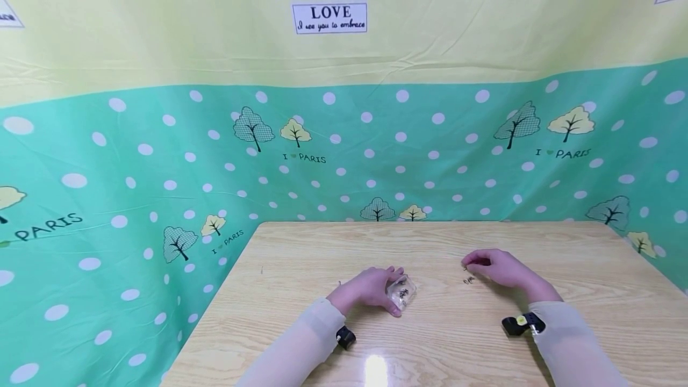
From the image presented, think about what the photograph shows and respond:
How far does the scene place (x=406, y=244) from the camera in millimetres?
683

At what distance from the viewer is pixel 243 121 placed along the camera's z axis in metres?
0.60

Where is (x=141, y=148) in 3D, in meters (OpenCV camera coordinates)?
(-0.441, -0.106, 0.534)

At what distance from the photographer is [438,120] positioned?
1.813ft

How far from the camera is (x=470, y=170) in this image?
0.64 meters

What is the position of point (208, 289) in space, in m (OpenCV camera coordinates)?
(-0.408, 0.311, 0.732)

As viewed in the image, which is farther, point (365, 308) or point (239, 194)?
point (239, 194)

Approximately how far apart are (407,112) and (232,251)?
2.241 feet

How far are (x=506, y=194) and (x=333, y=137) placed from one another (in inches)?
19.20

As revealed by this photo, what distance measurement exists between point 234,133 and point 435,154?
1.654 feet

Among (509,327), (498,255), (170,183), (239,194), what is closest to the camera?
(509,327)

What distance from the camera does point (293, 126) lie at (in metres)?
0.58

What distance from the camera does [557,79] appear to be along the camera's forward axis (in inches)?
19.95

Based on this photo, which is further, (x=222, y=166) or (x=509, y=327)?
(x=222, y=166)

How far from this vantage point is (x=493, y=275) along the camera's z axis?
53.0 centimetres

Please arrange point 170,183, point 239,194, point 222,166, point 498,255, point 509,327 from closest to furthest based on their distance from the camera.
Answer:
point 509,327 → point 498,255 → point 170,183 → point 222,166 → point 239,194

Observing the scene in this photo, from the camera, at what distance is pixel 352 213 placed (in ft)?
2.51

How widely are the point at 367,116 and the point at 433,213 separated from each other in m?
0.38

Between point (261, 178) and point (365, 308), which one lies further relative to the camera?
point (261, 178)

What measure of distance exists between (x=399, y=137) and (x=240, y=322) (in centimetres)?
58.3

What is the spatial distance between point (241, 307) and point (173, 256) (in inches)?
9.09

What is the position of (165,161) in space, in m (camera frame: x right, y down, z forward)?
(-0.428, -0.084, 0.585)

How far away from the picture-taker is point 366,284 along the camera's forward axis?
48.9cm
